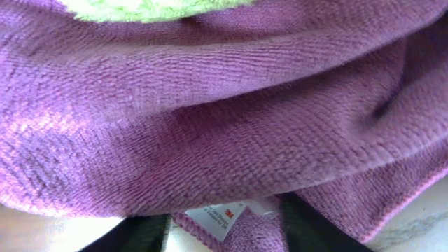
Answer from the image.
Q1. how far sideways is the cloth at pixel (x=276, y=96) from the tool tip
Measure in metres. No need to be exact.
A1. right 0.02 meters

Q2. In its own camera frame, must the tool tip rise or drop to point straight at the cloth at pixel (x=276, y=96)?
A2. up

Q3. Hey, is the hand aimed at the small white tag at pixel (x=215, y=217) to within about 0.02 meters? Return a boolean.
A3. true

